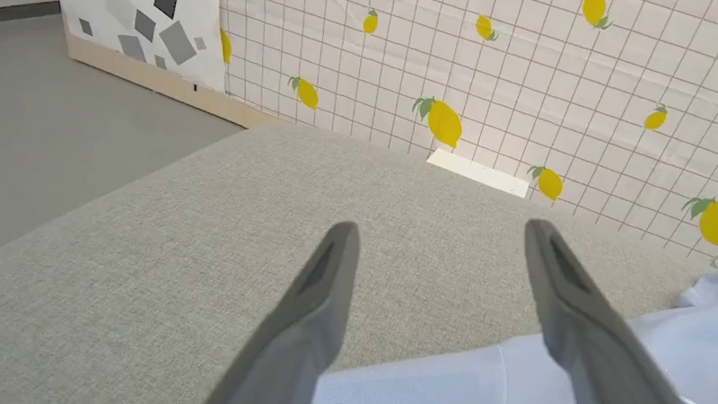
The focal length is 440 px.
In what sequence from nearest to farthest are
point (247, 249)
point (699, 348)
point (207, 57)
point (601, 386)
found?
point (601, 386) → point (699, 348) → point (247, 249) → point (207, 57)

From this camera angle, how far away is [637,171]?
806 millimetres

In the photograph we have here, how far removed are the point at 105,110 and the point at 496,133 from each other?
3.265 ft

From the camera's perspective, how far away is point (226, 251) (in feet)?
0.99

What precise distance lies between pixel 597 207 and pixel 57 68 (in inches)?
60.50

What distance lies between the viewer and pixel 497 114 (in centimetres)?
88.8

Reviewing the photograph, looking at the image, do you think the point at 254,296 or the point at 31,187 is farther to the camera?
the point at 31,187

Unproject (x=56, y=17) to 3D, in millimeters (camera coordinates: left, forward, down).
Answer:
(1125, 1778, -691)

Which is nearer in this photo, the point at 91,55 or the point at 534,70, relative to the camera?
the point at 534,70

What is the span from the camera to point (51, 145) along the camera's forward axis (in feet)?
3.47

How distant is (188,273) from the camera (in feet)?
0.92

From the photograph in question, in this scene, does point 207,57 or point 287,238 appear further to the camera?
point 207,57

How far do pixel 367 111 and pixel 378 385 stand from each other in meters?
0.87

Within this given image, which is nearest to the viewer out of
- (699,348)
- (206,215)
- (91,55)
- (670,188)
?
(699,348)

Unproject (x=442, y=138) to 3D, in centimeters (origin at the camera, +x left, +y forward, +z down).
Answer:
(-18.6, 97.2, -14.3)

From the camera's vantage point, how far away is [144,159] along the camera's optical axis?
1.06m

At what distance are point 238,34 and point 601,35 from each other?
80.7 centimetres

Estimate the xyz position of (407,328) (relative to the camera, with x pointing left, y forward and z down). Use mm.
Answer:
(-28, 253, 73)

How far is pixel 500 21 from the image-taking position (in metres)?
0.81

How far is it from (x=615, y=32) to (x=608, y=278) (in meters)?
0.60

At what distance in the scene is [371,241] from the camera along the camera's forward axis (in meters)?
0.32

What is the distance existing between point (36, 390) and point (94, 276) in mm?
77

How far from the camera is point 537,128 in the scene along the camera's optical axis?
2.829 feet
